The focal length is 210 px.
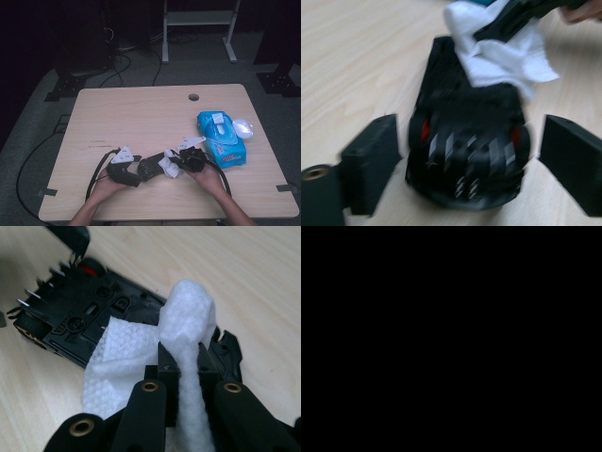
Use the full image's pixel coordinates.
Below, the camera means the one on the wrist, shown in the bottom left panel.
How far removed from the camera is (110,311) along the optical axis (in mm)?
141

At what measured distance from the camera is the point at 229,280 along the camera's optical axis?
184 mm

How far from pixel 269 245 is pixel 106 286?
0.178m

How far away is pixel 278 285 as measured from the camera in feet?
0.586

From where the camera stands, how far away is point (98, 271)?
0.500 ft

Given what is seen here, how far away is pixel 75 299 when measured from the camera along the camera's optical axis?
0.470 feet

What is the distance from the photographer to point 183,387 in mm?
73

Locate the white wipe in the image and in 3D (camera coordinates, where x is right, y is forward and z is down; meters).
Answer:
(124,352), at (-0.012, 0.097, 0.006)

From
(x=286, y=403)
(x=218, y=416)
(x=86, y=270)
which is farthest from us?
(x=86, y=270)

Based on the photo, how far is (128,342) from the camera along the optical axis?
98 mm

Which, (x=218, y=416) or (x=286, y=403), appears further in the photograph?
(x=286, y=403)

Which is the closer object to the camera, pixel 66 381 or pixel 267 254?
pixel 66 381

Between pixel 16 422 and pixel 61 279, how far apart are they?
3.91 inches

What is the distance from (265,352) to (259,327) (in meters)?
0.023

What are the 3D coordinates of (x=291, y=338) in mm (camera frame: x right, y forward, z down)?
(108, 151, 0)

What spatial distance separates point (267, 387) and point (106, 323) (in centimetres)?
11.6

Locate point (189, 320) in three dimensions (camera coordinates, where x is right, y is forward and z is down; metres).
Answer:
(0.016, 0.084, -0.008)

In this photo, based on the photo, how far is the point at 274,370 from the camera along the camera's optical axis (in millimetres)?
140
